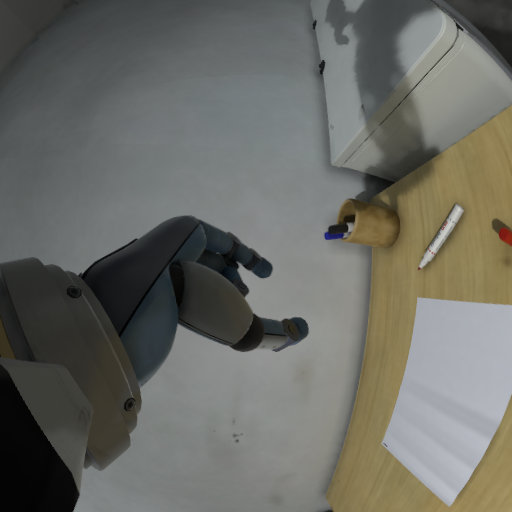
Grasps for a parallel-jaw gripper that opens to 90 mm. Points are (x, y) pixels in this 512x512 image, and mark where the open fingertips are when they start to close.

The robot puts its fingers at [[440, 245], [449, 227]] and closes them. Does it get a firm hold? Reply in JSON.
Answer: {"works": false, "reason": "too_narrow"}

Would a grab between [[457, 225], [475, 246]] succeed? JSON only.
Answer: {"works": false, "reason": "finger_hits_object"}

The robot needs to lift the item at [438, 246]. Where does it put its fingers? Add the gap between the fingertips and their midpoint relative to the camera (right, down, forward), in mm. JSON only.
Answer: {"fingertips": [[433, 233], [449, 250]], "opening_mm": 46, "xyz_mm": [286, -22, 276]}

